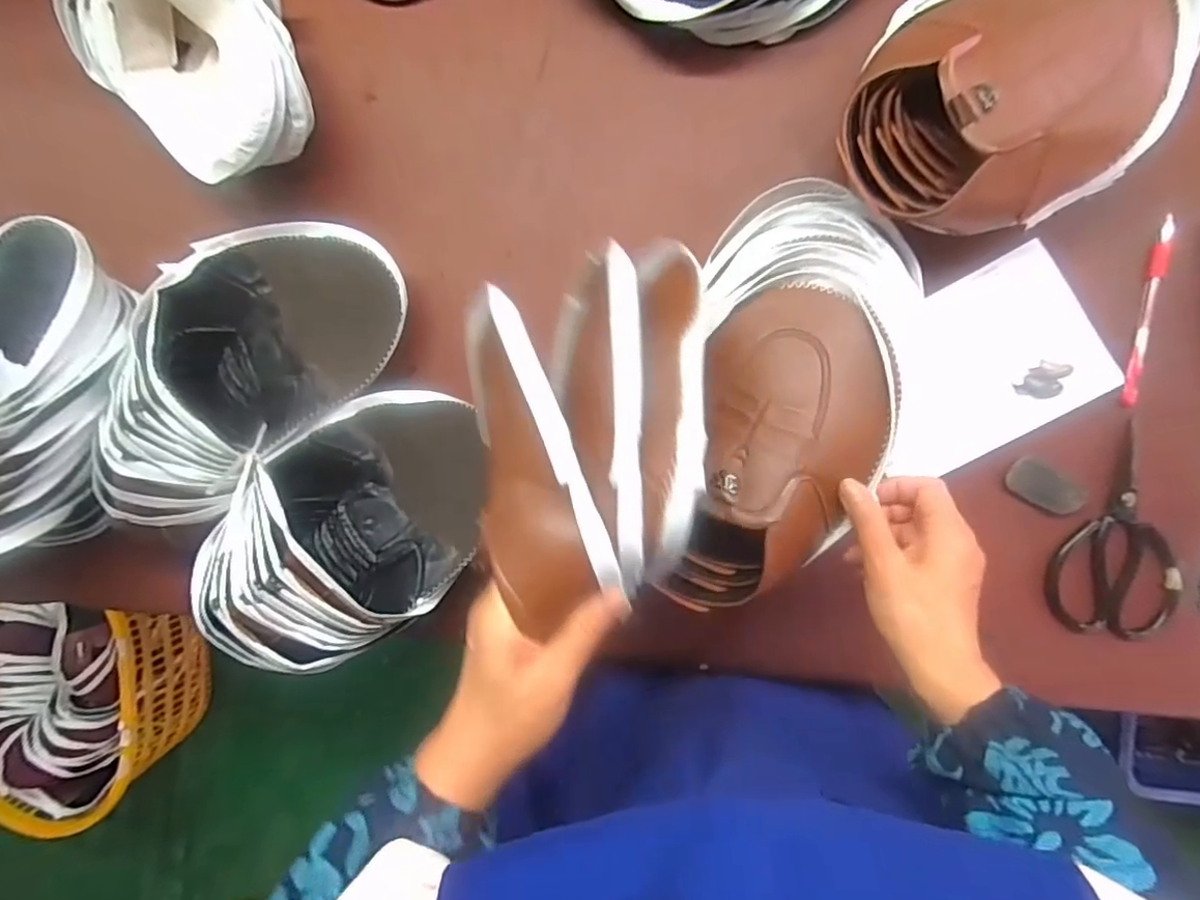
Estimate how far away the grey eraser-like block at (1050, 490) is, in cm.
53.5
